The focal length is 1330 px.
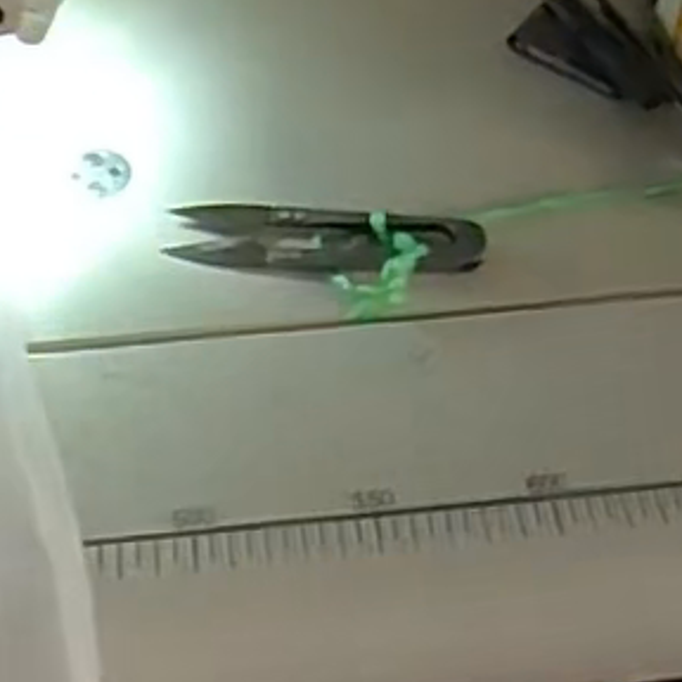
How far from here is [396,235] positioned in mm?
422

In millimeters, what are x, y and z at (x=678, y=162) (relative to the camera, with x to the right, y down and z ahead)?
(115, -61, 450)

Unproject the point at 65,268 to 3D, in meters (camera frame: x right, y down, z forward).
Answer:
(-0.086, -0.023, 0.414)

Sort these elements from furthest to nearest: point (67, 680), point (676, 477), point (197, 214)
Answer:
point (197, 214), point (676, 477), point (67, 680)

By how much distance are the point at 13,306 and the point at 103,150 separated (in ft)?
0.253

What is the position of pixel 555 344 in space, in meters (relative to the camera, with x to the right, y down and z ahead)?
(0.066, 0.001, 0.410)

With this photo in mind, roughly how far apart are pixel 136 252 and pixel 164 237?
0.011m

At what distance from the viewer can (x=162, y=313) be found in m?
0.410

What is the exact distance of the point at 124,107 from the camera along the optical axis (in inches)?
18.31

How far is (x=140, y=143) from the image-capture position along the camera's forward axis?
0.456 m

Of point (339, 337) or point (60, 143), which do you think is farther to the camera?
point (60, 143)

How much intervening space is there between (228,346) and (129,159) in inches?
3.42

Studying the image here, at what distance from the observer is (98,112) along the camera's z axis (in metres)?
0.461

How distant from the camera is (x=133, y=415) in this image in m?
0.389

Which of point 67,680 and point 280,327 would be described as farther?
point 280,327

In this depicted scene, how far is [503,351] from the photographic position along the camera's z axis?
16.10 inches

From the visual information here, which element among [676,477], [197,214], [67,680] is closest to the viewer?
[67,680]

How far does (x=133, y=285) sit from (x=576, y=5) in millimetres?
199

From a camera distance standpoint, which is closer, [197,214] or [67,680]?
[67,680]

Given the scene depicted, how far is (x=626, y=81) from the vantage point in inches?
18.47

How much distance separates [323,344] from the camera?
0.404 m

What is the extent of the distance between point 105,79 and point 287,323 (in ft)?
0.419

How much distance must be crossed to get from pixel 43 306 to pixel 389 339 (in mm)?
105
